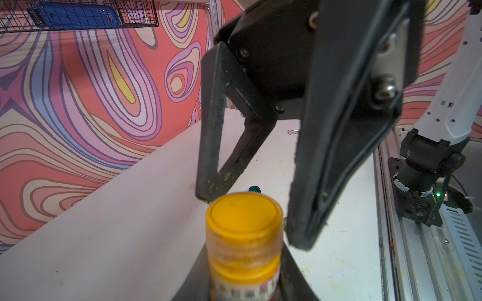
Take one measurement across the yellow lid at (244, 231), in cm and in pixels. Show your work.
Physical size ≈ 3.0 cm
Edges: (244, 192), (244, 268)
Apparent size = 268 − 192 = 76 px
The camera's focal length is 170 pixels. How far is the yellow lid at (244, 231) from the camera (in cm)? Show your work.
Depth = focal length × physical size / apparent size = 170 × 3.0 / 76 = 6.7 cm
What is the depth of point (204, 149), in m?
0.09
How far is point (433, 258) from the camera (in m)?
0.29
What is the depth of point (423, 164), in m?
0.34
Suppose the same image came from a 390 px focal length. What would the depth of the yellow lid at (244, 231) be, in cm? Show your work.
Depth = focal length × physical size / apparent size = 390 × 3.0 / 76 = 15.4 cm
